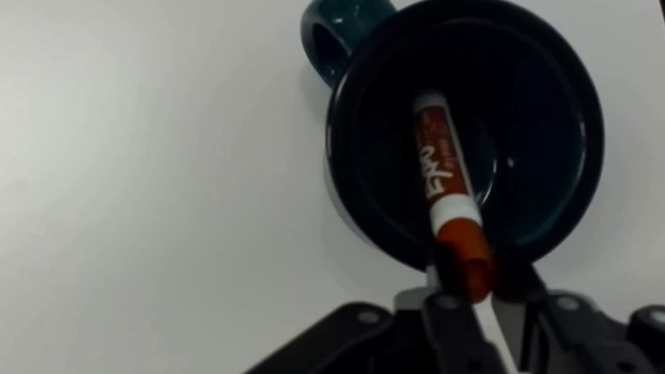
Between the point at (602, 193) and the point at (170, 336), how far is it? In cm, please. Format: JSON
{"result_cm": 23.8}
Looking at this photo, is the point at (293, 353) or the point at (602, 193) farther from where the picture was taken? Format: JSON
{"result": "point at (602, 193)"}
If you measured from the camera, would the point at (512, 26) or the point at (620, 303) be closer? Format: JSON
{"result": "point at (512, 26)"}
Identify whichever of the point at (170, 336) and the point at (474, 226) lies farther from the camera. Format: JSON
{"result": "point at (170, 336)"}
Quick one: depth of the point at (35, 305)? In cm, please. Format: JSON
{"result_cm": 26.9}
